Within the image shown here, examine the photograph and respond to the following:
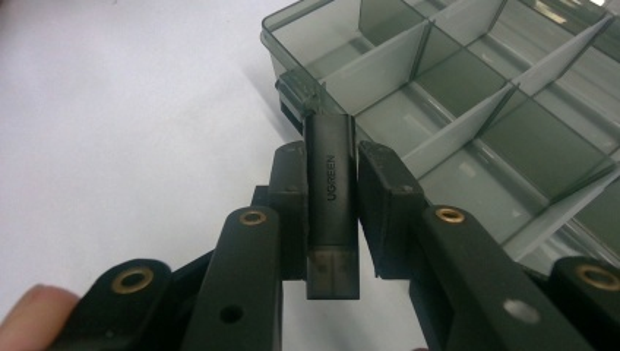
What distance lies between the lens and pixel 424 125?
170 millimetres

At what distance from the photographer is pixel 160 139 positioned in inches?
6.99

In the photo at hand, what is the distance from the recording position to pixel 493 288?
0.053 m

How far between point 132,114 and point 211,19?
0.086 meters

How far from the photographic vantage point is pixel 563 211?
0.113 m

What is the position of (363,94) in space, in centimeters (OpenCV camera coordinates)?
(2.7, -4.1, 16.1)

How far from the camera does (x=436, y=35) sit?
0.487 feet

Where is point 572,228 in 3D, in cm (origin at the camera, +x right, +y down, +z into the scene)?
(11.7, 2.4, 14.0)

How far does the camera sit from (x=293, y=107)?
0.149m

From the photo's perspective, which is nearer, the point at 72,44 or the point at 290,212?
the point at 290,212

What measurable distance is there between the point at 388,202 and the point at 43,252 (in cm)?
17.0

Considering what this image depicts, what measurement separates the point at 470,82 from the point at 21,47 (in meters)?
0.284

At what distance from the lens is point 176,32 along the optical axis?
0.213 m

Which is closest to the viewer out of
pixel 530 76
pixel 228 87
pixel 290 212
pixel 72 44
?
pixel 290 212

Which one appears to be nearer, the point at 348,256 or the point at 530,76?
the point at 348,256

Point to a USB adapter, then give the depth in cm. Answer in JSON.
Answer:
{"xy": [332, 198], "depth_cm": 10.2}

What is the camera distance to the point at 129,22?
0.724ft

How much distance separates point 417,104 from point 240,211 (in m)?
0.134
